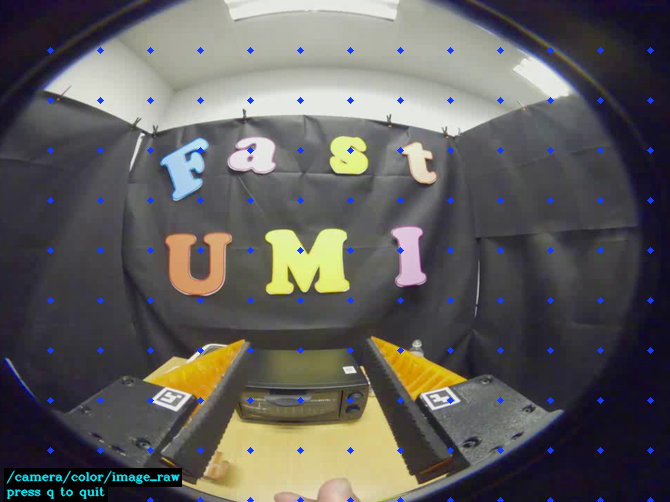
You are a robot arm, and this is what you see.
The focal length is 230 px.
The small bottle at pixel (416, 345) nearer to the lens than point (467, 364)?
yes
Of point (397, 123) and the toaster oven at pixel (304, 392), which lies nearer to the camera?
It's the toaster oven at pixel (304, 392).
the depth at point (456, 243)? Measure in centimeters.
98.7 cm from the camera.
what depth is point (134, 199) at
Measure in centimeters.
It's about 70.2 cm away.
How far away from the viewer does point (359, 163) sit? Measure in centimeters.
About 97.3 cm.
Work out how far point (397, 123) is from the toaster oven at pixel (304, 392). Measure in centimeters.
Looks like 142.6 cm.
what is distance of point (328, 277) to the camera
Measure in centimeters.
About 89.1 cm from the camera.
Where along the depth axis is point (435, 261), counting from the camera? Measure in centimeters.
Approximately 98.0 cm.
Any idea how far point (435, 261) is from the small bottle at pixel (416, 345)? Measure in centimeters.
My estimate is 48.6 cm.
